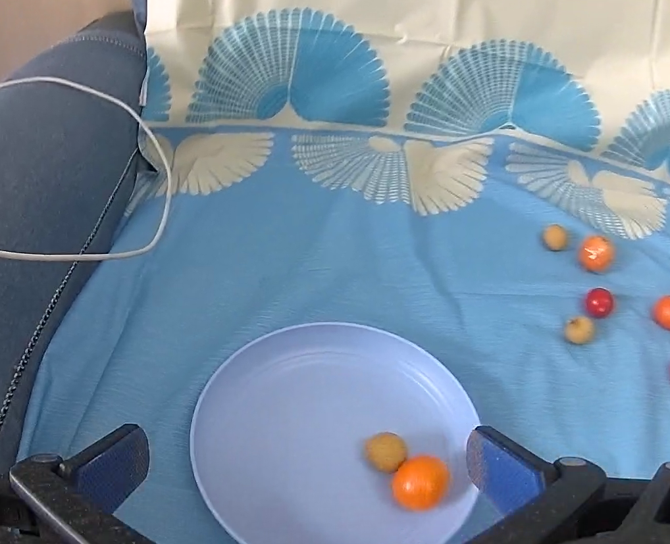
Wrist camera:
The distance of the spot at (257,436) from the pale blue plate located at (285,392) is about 4.1 cm.
From the lens, the pale blue plate located at (285,392) is about 34.6 cm away.
The spot at (220,438) has a depth from the camera of 30.5 cm.
The spot at (397,166) has a depth from the camera of 57.0 cm.
